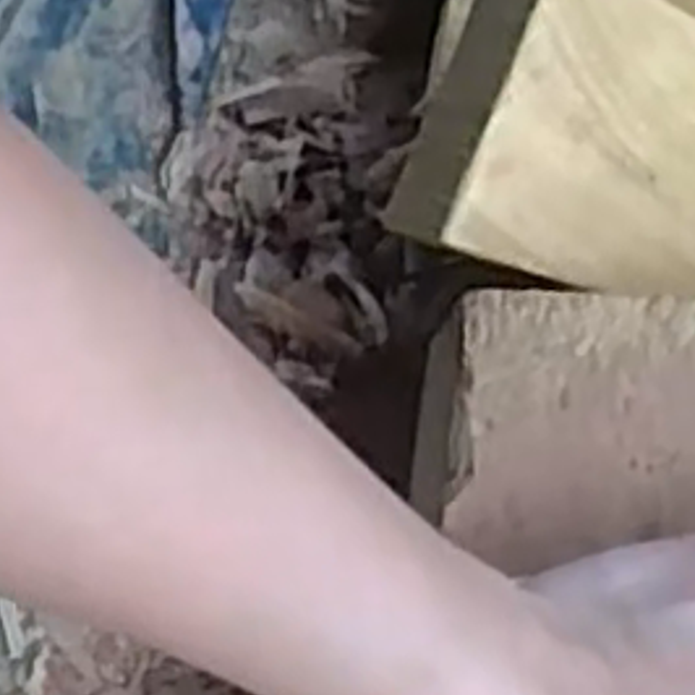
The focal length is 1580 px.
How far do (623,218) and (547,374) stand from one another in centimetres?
8.1

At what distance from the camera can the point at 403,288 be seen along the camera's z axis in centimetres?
57.1

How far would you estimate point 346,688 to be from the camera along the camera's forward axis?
0.981 ft

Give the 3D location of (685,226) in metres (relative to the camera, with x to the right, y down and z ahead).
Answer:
(0.105, -0.038, 0.487)

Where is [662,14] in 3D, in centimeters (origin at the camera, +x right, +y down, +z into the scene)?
(9.6, -10.1, 47.3)

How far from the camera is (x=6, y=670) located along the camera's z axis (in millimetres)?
552

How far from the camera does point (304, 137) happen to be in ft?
1.930

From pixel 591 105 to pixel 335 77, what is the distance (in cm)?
15.7

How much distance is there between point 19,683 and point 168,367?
0.328 m

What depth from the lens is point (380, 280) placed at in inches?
22.66

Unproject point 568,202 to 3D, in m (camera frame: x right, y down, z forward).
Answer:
(0.066, -0.043, 0.467)

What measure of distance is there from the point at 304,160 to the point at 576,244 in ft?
0.487

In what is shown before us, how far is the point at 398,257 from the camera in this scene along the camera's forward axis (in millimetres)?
574

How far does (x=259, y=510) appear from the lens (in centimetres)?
27.2

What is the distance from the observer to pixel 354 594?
0.288m

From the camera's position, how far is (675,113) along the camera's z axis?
1.578 ft
